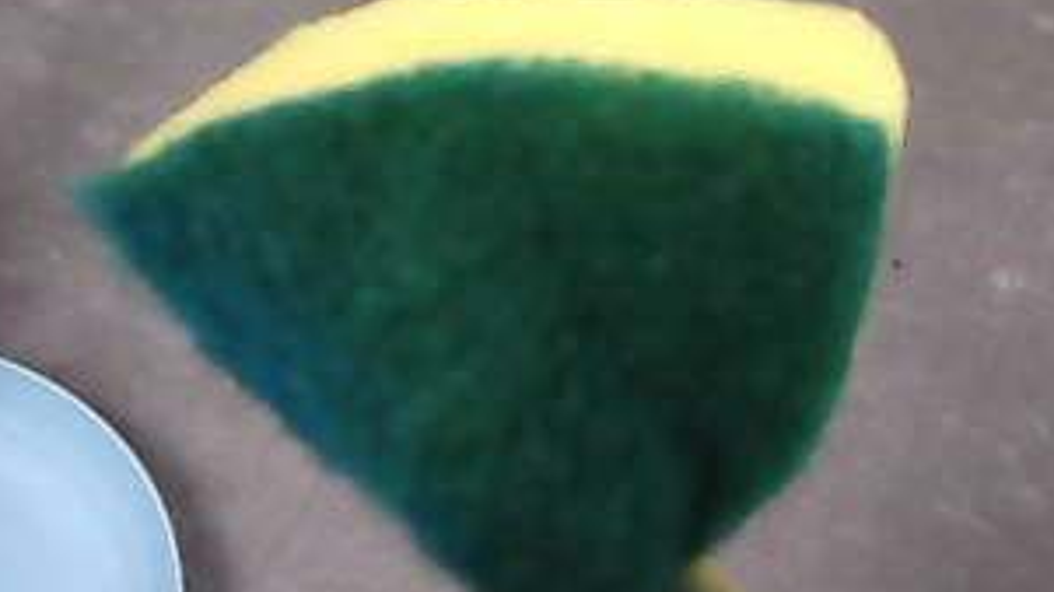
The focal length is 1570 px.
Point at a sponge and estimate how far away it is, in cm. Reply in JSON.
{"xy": [534, 243], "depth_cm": 10.2}
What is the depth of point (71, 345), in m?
0.504
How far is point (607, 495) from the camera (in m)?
0.107
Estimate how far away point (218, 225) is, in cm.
10.4
